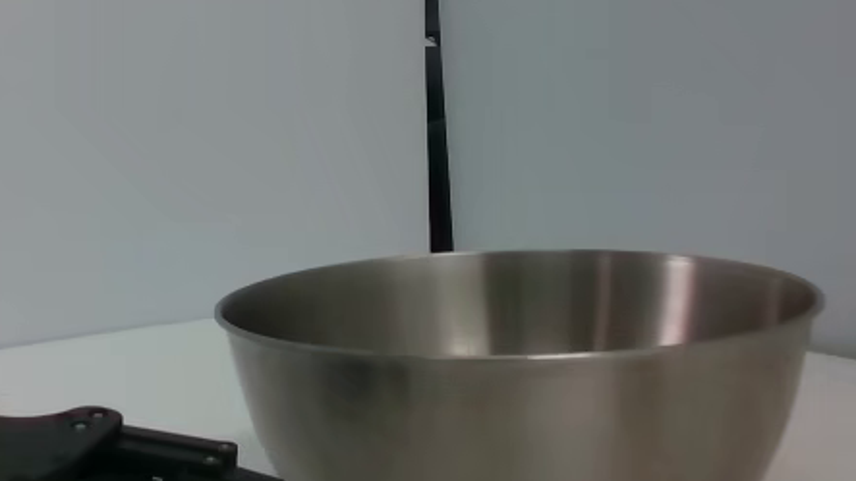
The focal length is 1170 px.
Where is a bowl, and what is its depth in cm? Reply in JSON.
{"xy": [505, 418], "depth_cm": 38.2}
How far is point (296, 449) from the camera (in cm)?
43.6
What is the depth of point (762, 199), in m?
0.759
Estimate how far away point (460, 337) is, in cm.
57.6
